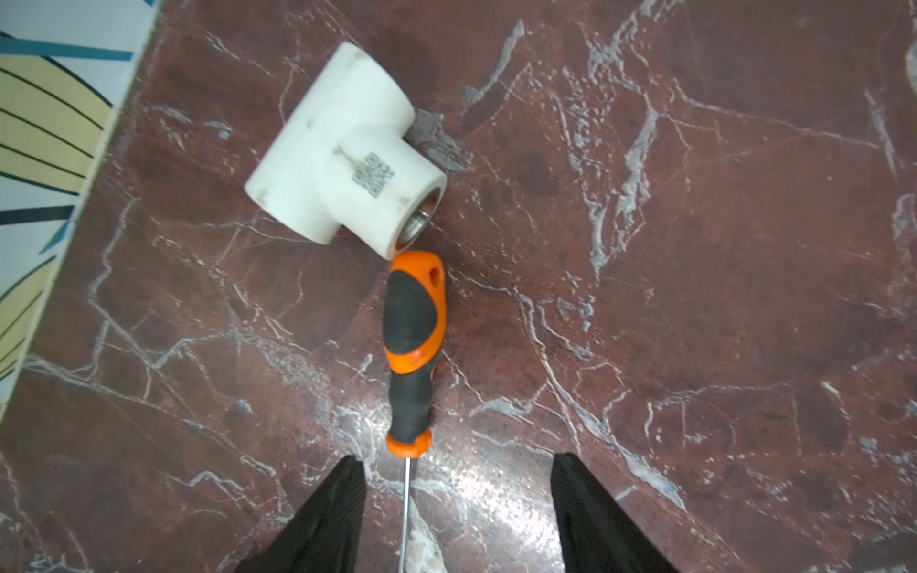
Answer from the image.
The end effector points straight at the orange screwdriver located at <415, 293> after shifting 0.6 inches left and 1.2 inches up.
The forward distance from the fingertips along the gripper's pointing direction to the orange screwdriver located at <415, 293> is 1.8 inches.
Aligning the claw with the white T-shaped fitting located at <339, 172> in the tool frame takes 1.6 inches left and 2.8 inches up.
